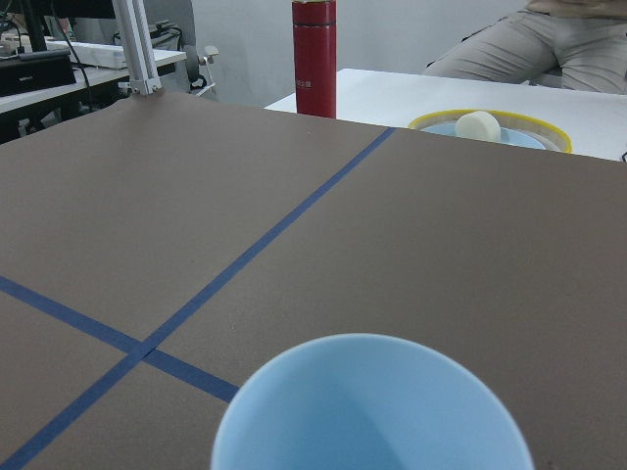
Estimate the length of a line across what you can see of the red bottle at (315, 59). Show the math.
Real size ≈ 6.2 cm
Opposite edges: (294, 59), (336, 59)
Size in pixels = 336 - 294 = 42 px
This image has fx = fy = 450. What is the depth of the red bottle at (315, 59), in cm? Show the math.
Distance = focal length * real size / size in pixels = 450 * 6.2 / 42 = 66.4 cm
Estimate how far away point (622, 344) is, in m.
0.25
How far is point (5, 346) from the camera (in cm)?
26.4
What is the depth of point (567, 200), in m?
0.39
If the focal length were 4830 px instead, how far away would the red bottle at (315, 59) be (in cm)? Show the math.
Distance = focal length * real size / size in pixels = 4830 * 6.2 / 42 = 713.0 cm
